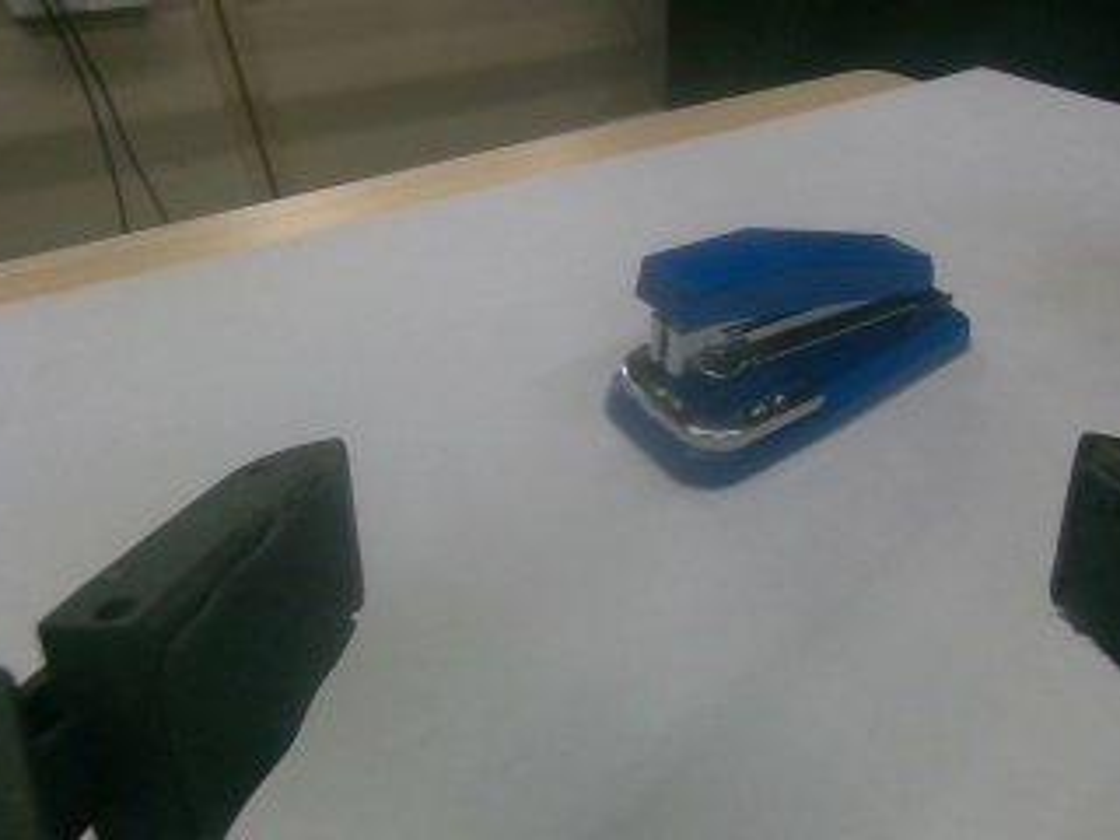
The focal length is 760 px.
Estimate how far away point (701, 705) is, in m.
0.168
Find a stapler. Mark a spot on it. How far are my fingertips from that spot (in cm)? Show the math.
Where the fingertips would meet: at (700, 464), depth ≈ 11.2 cm
Stapler: at (803, 316), depth ≈ 23.7 cm
Ahead = object depth - fingertip depth = 23.7 - 11.2 = 12.5 cm
Right of the fingertips ≈ 4.4 cm
Down from the fingertips ≈ -3.9 cm
Total distance = √(ahead² + right² + down²) = √(12.5² + 4.4² + (-3.9)²) = 13.8 cm
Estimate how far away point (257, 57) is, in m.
1.272
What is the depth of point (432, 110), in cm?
150.7
